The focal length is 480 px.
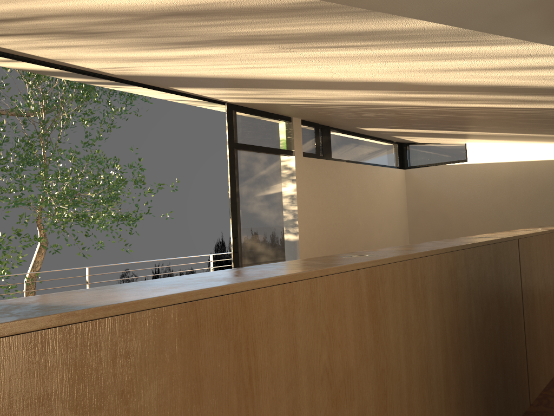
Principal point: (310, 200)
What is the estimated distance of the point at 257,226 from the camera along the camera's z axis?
217 inches

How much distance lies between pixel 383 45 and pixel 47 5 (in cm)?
175

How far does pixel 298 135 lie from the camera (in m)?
6.16

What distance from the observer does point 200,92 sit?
4.70 metres

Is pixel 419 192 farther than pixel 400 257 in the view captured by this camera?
Yes

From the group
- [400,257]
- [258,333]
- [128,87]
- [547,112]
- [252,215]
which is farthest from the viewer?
[252,215]

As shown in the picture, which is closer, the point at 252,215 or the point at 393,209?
the point at 252,215

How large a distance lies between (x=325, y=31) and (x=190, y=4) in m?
0.69

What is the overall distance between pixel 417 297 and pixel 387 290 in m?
0.23

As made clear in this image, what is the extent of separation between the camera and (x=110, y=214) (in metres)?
7.97

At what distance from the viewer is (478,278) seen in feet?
7.33

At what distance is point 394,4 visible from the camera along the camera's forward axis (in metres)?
2.08

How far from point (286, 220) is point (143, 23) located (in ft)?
11.8

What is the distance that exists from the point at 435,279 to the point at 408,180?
663 cm

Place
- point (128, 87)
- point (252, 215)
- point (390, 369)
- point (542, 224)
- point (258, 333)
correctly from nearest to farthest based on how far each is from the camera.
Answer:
point (258, 333) → point (390, 369) → point (128, 87) → point (252, 215) → point (542, 224)

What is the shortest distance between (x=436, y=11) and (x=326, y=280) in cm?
144

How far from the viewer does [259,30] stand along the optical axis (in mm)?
2557

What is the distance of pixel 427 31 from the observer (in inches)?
92.9

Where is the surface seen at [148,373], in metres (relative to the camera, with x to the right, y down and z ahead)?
(-0.30, 0.32, 0.88)

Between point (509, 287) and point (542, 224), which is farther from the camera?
point (542, 224)

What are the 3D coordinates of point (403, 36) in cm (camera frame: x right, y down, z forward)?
(48, -85, 247)

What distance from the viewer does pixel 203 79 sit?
4.03 m

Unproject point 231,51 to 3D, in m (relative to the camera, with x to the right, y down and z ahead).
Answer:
(-0.50, -0.95, 3.05)
